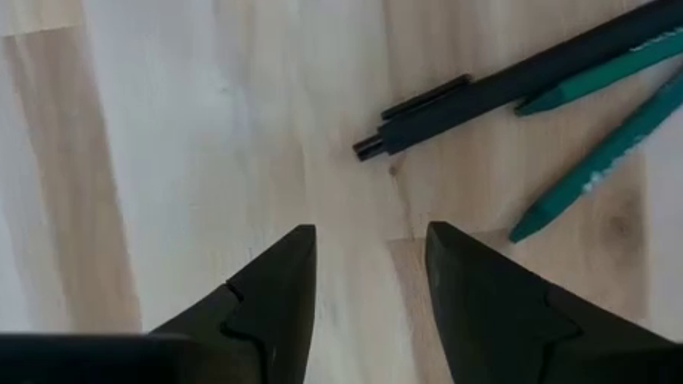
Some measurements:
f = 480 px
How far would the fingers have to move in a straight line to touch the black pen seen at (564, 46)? 8.8 centimetres.
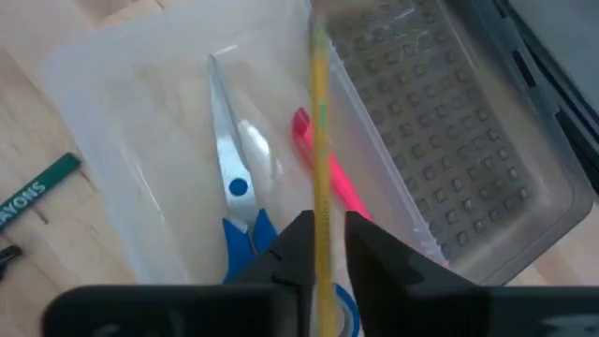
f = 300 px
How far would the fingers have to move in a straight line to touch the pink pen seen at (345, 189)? 7.1 centimetres.
